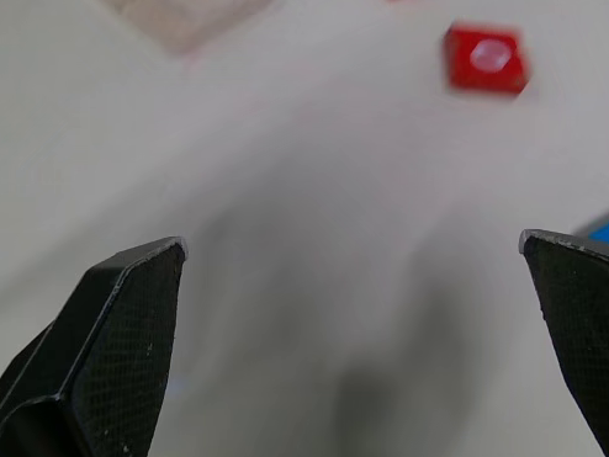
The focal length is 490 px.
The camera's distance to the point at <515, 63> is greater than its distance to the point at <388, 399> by 62 millimeters.
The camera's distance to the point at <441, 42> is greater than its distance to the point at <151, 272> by 144 millimeters.
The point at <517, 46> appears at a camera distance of 212 millimeters.
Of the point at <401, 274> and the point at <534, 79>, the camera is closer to the point at <401, 274>.
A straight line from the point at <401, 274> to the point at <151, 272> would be 101 millimeters long.
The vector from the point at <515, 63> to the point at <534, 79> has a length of 18 millimeters.
